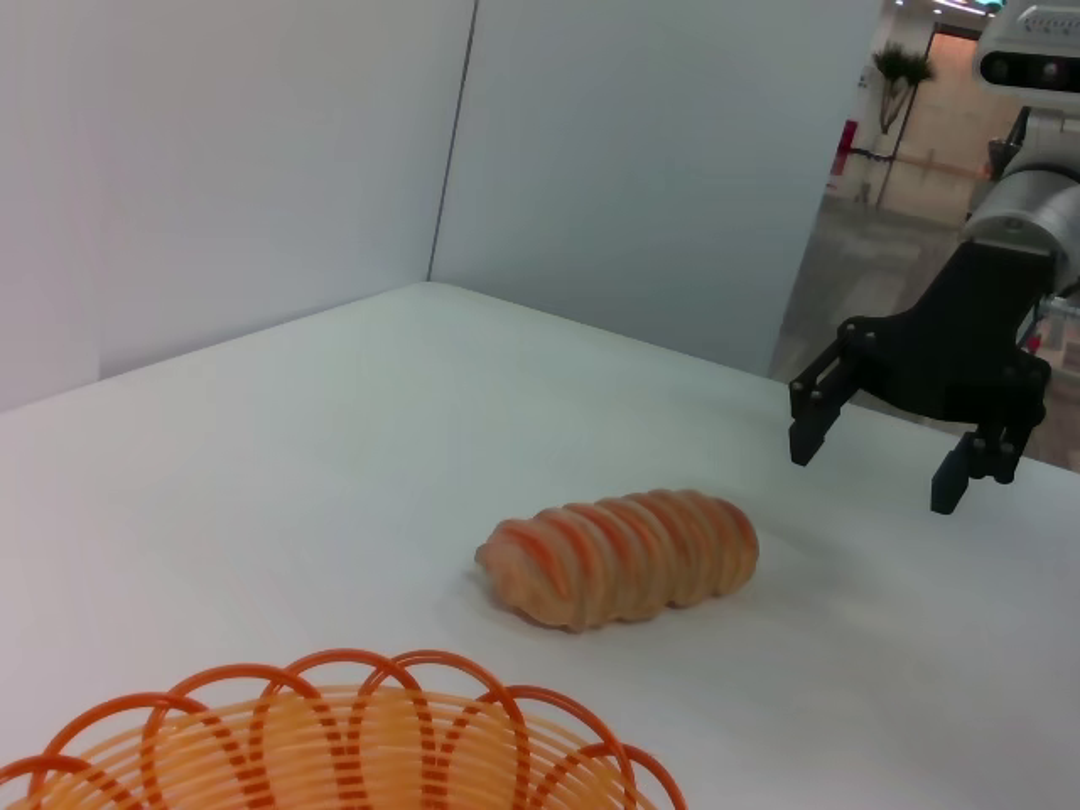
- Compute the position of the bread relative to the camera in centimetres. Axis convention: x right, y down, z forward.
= (2.1, 6.3, 41.6)
